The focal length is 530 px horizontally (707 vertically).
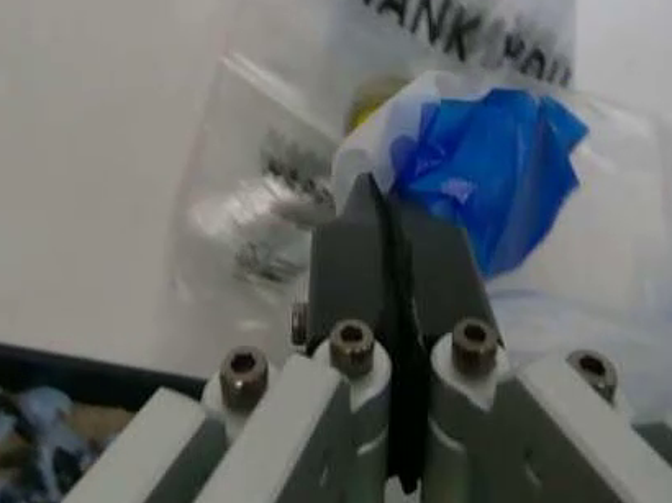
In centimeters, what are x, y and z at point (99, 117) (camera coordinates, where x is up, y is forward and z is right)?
(8.3, 43.1, -19.5)

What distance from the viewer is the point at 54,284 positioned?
506 millimetres

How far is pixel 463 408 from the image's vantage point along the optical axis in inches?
3.32

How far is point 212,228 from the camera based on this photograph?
0.446 m

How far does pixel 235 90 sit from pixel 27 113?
169 mm

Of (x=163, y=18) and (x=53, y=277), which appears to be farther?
(x=53, y=277)

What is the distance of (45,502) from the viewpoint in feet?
1.689

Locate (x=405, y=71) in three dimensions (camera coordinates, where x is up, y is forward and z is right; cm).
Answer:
(10.5, 40.7, 5.5)

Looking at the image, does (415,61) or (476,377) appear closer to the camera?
(476,377)

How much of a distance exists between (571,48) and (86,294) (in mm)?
476

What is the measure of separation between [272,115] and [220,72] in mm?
47

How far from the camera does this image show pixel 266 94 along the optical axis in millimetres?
410

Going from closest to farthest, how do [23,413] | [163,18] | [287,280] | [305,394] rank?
[305,394] → [163,18] → [287,280] → [23,413]

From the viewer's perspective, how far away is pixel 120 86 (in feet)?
1.378

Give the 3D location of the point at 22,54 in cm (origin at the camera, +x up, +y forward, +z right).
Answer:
(11.2, 39.3, -23.8)

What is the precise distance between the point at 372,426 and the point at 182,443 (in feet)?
0.098

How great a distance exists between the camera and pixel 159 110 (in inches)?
17.22

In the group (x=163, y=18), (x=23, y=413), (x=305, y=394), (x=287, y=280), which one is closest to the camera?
(x=305, y=394)

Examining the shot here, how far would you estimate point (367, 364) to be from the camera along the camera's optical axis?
0.283ft

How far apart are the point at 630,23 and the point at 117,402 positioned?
1.965ft

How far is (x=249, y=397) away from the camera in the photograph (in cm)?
8.5

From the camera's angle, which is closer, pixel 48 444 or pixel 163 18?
pixel 163 18

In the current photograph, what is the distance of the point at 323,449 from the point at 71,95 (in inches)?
16.41
